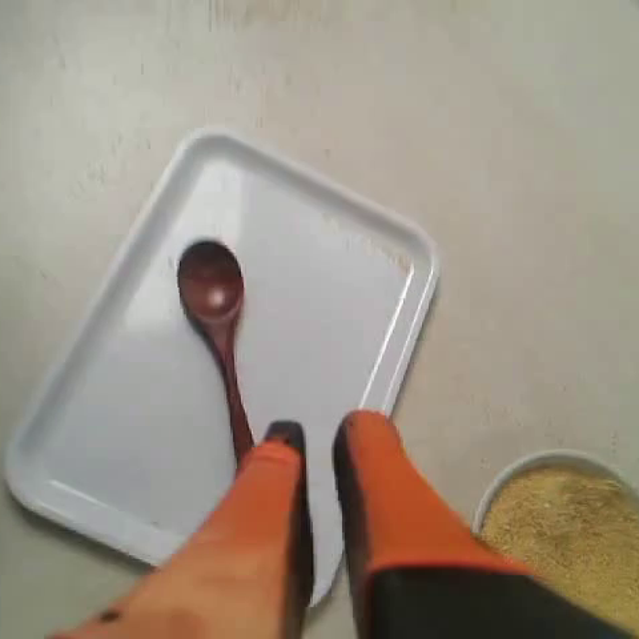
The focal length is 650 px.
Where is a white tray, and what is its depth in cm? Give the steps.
Pixel: (123, 414)
Edges: (149, 564), (323, 180)
Size in pixels = √((323 - 149)² + (564 - 180)²) = 422 px
Actual size ≈ 25.6 cm
Distance = focal length · actual size / size in pixels = 650 · 25.6 / 422 = 39.4 cm
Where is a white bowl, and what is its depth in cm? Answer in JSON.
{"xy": [491, 491], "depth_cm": 36.1}
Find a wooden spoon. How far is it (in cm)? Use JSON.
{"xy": [217, 321], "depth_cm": 39.3}
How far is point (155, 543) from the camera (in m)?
0.35
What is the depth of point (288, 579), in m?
0.07
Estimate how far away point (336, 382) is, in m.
0.41
